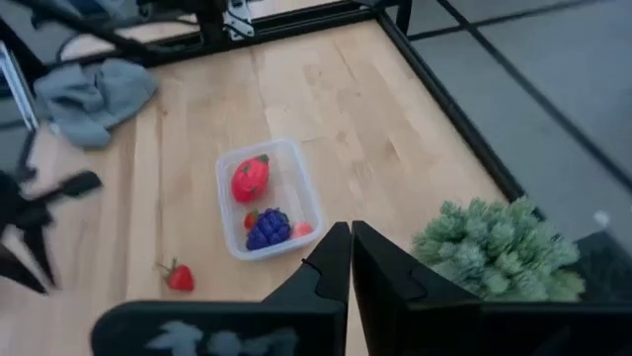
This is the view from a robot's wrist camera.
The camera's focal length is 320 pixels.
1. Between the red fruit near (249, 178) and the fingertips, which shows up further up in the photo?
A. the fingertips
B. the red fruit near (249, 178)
B
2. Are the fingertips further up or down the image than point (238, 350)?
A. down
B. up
B
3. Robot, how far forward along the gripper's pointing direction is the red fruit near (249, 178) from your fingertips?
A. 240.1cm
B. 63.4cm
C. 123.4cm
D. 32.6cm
D
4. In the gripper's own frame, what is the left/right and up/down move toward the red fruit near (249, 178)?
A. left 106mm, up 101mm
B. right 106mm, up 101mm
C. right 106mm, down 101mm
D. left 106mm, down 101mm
D
